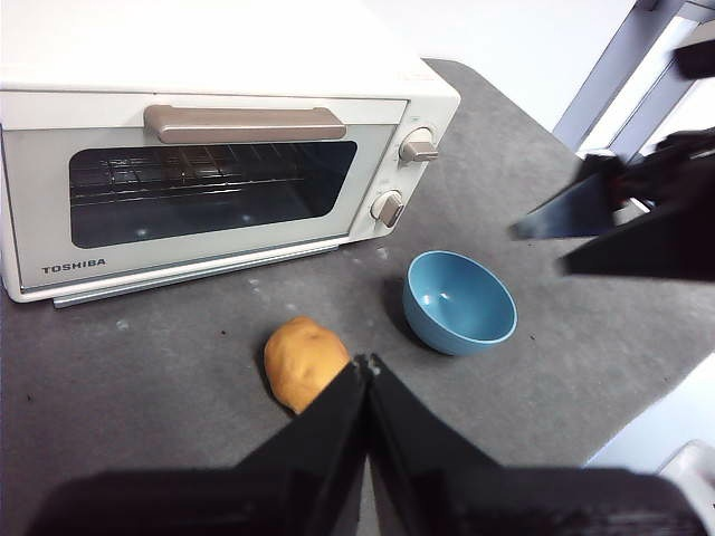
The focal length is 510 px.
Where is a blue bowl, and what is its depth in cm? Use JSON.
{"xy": [460, 309], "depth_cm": 55.6}
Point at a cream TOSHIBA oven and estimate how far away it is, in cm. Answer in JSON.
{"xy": [187, 140], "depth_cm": 30.8}
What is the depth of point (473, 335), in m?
0.527
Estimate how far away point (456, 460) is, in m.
0.080
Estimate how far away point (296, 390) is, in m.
0.388
